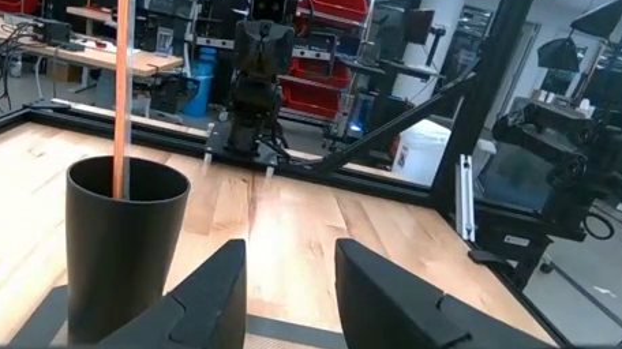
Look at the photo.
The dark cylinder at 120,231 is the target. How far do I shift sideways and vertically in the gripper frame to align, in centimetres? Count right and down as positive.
[-8.7, 5.7]
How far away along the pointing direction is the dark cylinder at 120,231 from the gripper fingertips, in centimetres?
13.5
